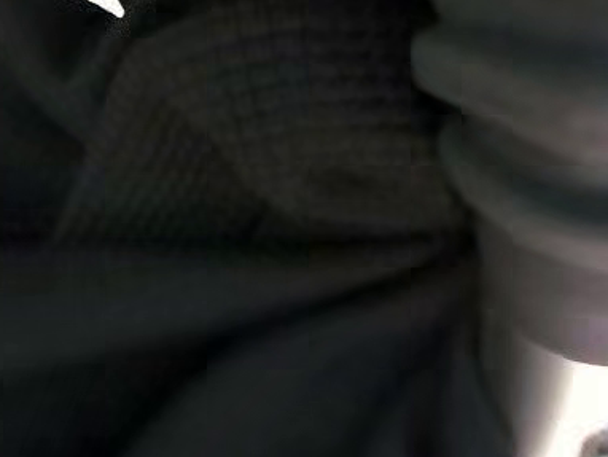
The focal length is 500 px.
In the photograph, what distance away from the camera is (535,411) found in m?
0.069

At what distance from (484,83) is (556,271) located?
0.074 feet

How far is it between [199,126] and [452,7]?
0.034 meters

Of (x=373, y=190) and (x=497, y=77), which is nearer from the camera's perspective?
(x=497, y=77)

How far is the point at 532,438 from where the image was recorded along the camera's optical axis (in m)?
0.072

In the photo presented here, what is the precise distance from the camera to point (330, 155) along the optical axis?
0.208 ft

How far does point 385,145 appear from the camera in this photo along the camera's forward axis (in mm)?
61

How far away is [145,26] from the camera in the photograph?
67 mm

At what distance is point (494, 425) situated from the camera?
0.072 metres

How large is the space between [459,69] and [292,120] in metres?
0.021

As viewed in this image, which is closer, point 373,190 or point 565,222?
point 565,222

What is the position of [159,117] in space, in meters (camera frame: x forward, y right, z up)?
(0.069, -0.019, 0.015)

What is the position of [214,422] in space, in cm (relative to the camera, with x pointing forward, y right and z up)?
(7.6, -1.4, -3.1)

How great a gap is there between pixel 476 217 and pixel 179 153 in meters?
0.041

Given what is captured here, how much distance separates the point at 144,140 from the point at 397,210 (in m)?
0.037

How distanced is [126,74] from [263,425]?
5.5cm

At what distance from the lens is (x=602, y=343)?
0.059 meters

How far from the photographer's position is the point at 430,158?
0.061 m

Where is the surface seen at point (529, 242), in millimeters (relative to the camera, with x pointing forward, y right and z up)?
(51, 24, -2)

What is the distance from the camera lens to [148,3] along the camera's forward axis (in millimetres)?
67
